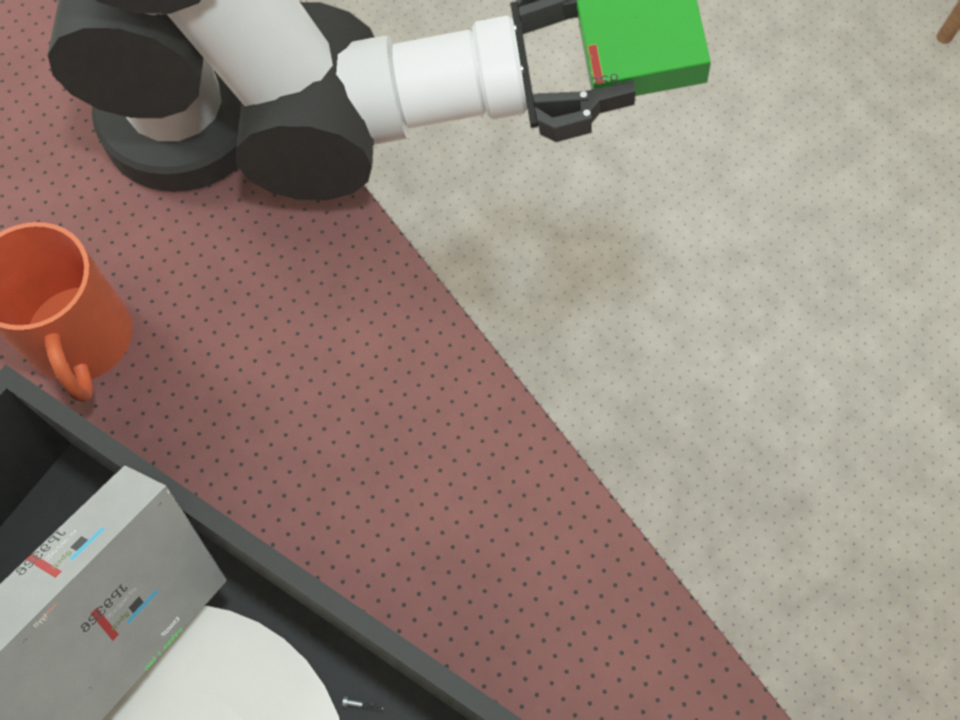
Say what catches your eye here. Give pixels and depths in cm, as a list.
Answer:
- bolt (360,704): 68.6 cm
- box (644,43): 74.6 cm

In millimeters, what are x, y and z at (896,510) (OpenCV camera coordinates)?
(606, 219, 1486)

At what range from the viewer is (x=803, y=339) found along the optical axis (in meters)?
1.59

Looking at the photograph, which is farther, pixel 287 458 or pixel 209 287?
pixel 209 287

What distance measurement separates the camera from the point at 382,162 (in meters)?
1.69

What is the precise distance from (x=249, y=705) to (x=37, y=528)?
8.74 inches

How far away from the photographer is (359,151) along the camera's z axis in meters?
0.75

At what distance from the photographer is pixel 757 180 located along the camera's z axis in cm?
169.3

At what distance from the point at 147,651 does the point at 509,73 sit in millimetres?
461

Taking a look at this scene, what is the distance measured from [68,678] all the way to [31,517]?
0.647 feet

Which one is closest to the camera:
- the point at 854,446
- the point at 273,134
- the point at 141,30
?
the point at 141,30

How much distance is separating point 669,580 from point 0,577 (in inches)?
18.63

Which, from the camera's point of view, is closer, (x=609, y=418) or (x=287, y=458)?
(x=287, y=458)

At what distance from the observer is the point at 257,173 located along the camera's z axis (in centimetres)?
77.5

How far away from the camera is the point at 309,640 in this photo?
707mm

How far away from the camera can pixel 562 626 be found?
71.7 centimetres

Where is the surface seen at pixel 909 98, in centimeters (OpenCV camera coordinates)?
(74.0, -45.1, 176.0)

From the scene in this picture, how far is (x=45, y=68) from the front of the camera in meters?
0.89
